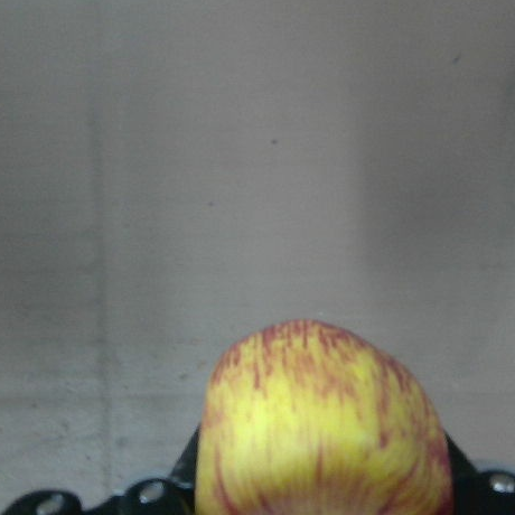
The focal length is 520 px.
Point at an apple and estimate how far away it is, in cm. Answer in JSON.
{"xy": [319, 424], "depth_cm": 10.1}
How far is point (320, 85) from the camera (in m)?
0.278
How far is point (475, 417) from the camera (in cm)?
29.5
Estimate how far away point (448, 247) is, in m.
0.286
